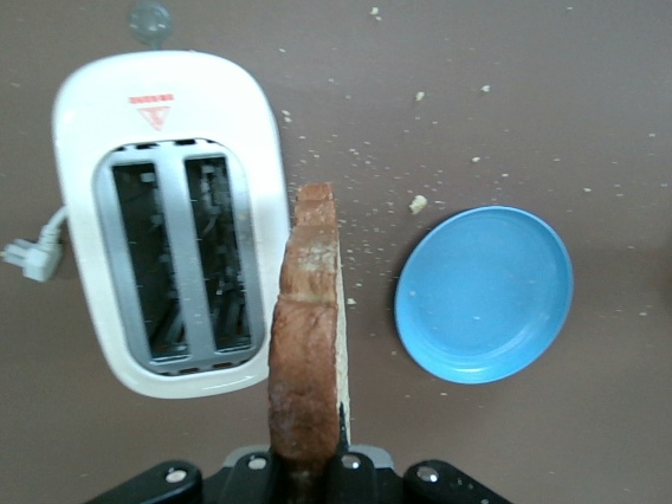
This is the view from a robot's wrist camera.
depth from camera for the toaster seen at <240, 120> approx. 269 mm
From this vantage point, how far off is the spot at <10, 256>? approx. 404 mm
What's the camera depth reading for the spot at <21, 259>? approx. 404 mm
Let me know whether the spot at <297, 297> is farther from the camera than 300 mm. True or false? false
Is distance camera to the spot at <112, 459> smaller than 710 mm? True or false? true
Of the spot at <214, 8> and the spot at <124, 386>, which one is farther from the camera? the spot at <124, 386>
